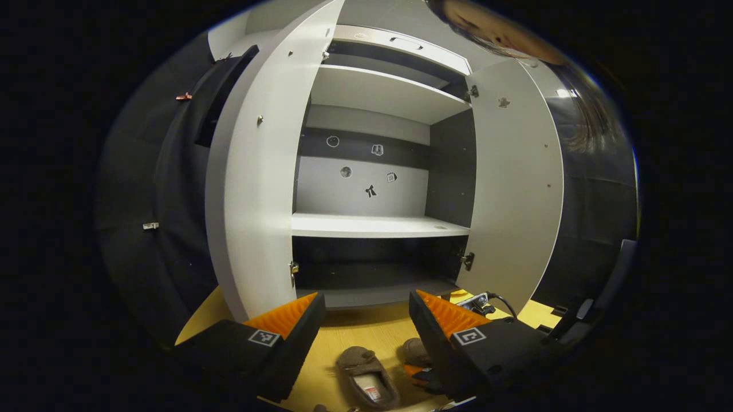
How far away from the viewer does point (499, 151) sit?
0.355 meters

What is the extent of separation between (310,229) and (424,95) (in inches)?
21.07

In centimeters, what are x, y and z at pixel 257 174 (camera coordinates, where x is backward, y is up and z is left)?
(-14.0, 3.4, 9.6)

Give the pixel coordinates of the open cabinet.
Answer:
(372, 225)

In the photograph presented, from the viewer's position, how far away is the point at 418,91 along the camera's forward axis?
1.392ft

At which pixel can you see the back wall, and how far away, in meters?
[366,171], 0.645 meters

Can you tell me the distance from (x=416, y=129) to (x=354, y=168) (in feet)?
1.063

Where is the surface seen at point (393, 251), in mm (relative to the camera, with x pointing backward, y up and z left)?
(-691, -191, -108)

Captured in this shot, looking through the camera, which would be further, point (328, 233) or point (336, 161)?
point (336, 161)

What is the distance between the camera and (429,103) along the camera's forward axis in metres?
0.487

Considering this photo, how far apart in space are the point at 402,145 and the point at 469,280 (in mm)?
584

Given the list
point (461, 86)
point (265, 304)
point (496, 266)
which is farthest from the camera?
point (461, 86)

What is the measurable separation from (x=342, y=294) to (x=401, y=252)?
348mm

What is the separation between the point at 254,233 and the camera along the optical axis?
0.140 metres

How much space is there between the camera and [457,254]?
1.645 ft

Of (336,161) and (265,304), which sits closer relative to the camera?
(265,304)

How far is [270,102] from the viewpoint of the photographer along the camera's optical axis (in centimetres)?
12.2

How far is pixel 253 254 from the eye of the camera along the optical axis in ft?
0.447

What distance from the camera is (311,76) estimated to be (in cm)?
26.8
